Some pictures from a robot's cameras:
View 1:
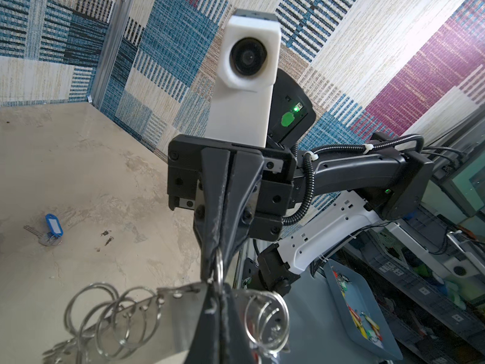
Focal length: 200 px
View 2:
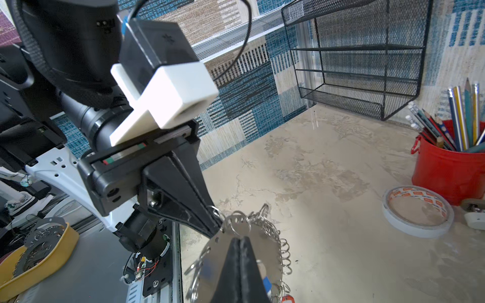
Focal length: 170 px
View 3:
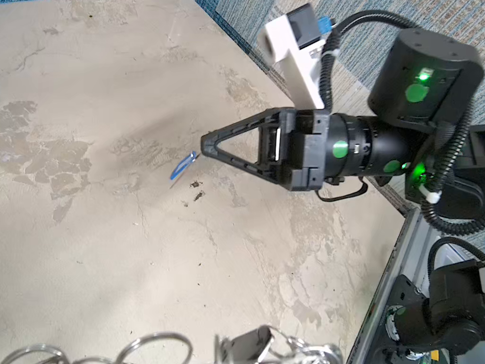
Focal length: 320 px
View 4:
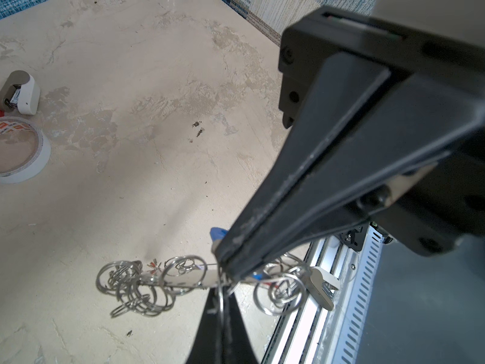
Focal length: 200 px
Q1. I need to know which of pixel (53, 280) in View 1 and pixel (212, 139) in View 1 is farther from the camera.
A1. Pixel (53, 280) in View 1

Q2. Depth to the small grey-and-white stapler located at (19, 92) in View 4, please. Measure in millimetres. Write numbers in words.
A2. Two hundred eighty-one millimetres

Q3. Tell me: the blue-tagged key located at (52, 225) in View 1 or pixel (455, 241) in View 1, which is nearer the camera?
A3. The blue-tagged key located at (52, 225) in View 1

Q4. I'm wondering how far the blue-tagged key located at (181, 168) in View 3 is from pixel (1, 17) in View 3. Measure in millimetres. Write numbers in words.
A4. Three hundred forty-six millimetres

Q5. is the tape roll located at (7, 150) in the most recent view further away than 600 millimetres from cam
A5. No

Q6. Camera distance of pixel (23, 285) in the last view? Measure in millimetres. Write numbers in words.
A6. Two hundred thirty-six millimetres

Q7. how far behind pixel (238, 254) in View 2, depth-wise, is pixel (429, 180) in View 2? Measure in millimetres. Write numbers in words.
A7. Two hundred forty-seven millimetres

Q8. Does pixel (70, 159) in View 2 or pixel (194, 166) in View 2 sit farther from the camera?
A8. Pixel (70, 159) in View 2

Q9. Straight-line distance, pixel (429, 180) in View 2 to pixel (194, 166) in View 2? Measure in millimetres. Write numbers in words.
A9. Four hundred thirty-eight millimetres

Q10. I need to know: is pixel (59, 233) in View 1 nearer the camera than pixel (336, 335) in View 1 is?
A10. Yes

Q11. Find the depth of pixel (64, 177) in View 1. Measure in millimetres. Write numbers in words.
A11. Four hundred seventeen millimetres

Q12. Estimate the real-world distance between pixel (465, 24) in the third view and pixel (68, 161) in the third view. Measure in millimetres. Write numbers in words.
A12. Six hundred fifty-five millimetres

